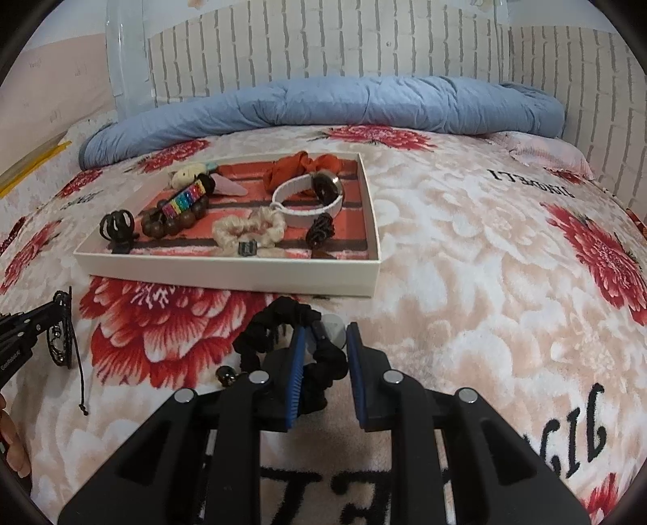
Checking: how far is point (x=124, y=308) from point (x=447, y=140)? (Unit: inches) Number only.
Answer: 29.3
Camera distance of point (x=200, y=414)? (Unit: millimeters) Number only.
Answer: 61
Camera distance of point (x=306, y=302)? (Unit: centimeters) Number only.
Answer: 18.0
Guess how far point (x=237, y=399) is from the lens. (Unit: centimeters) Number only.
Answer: 6.4
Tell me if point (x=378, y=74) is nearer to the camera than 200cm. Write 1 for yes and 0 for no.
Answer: 1
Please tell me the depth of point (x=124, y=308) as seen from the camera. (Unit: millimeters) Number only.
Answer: 169
